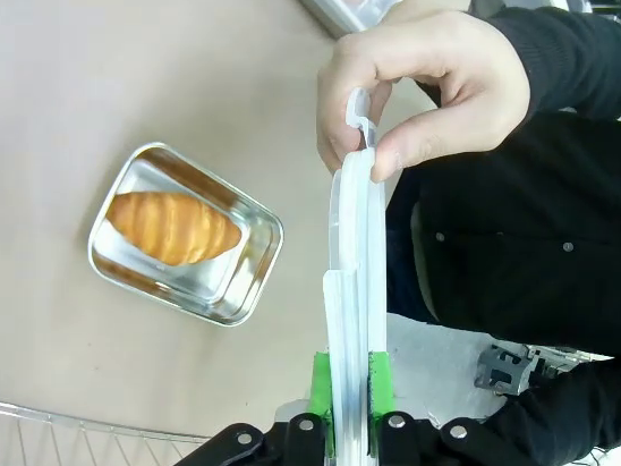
Say which is nearer to the lens: the spot at pixel x=470, y=452 or the spot at pixel x=100, y=359. Return JSON. -> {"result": "spot at pixel x=470, y=452"}
How far does the spot at pixel x=51, y=307 lie from the point of view of this shot in centimetres? Round it. Return JSON. -> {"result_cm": 33}
Need depth of the spot at pixel x=110, y=17 from the camera. (in centimetres) Round it. Return JSON. -> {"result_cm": 33}
Given the spot at pixel x=87, y=174 and the spot at pixel x=467, y=414, return the one closer to the camera. Return JSON. -> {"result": "spot at pixel x=87, y=174"}
How far does the camera sit from the spot at pixel x=198, y=28 in centimetres? Round it. Return JSON. -> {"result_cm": 39}
